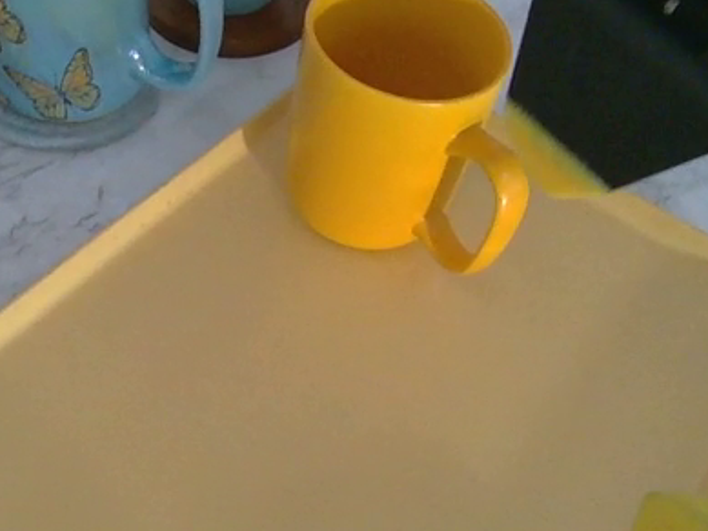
<question>Is the gap between the camera and the surface at (15, 35) smaller than 0.5 m?
a) Yes b) No</question>
<answer>a</answer>
<question>Work out how much farther the surface at (277, 128) lies from the camera than the surface at (468, 477) does.
a) 0.15 m b) 0.09 m</question>
<answer>b</answer>
<question>Camera-wise, the surface at (597, 48) or the yellow tray at (232, 475), which is closer?
a) the yellow tray at (232, 475) b) the surface at (597, 48)</question>
<answer>b</answer>
<question>How much distance lies between the yellow tray at (232, 475) and the surface at (468, 477), point to point?
a) 0.05 m b) 0.16 m c) 0.09 m</question>
<answer>c</answer>
